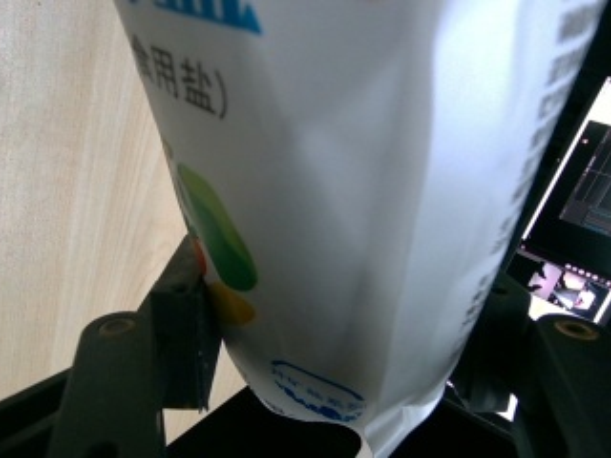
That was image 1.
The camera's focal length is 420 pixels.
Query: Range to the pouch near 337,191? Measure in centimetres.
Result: 5.1cm
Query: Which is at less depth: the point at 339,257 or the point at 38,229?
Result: the point at 339,257
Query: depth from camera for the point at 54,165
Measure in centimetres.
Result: 17.6cm
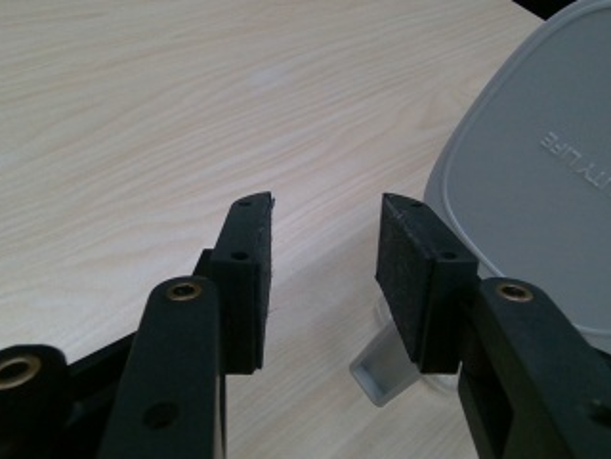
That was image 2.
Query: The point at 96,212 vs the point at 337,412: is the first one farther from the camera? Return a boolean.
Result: true
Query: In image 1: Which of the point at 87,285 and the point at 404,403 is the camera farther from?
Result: the point at 87,285
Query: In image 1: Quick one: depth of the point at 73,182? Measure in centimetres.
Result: 18.8cm
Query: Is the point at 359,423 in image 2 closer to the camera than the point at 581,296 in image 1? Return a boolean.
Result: true
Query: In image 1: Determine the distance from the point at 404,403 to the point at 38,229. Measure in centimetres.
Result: 17.8cm
